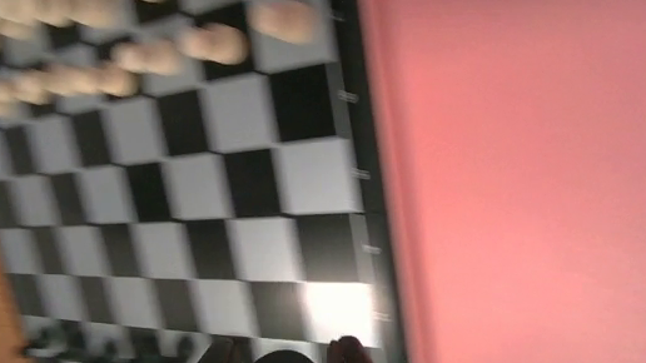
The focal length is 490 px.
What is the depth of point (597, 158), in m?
0.174
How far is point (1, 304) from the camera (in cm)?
37.4
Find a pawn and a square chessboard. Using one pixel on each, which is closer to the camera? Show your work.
Pawn: pixel (219, 43), depth ≈ 20.3 cm
Square chessboard: pixel (204, 205), depth ≈ 24.1 cm
Depths: 20.3 < 24.1
Answer: pawn
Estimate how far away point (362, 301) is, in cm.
21.7
